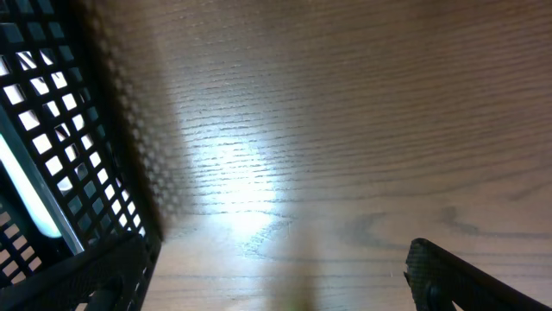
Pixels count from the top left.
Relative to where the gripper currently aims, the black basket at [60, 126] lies 11.6 cm to the left and 2.2 cm up.
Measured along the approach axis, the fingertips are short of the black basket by 7.1 cm.
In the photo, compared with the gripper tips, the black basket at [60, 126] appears higher.
